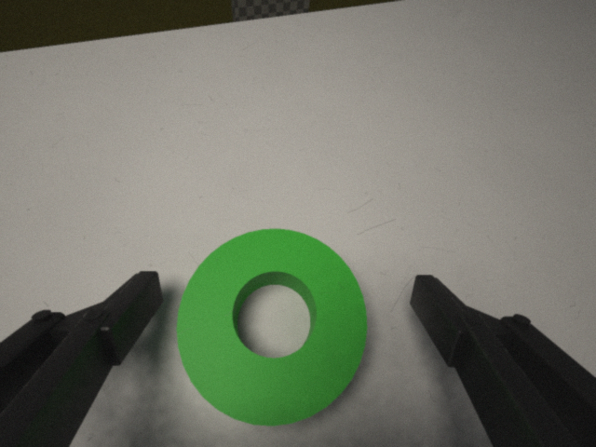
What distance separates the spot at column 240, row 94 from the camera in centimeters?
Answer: 19.3 centimeters
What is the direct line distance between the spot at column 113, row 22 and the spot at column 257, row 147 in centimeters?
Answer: 230.1 centimeters
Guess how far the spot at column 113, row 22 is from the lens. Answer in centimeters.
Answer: 176.4 centimeters
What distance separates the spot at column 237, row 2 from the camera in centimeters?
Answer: 142.1 centimeters
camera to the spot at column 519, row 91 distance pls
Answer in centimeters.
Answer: 22.4 centimeters
